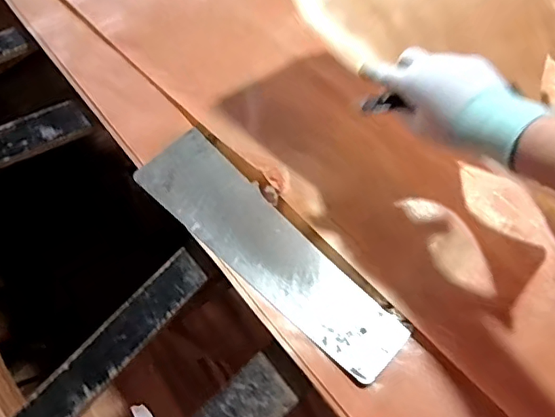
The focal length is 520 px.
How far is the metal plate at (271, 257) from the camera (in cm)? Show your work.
Edges: (161, 151), (389, 363)
Physical size ≈ 36.9 cm
Size in pixels = √((389 − 161)² + (363 − 151)²) = 311 px
Distance from the camera = focal length × physical size ÷ size in pixels = 520 × 36.9 ÷ 311 = 61.7 cm
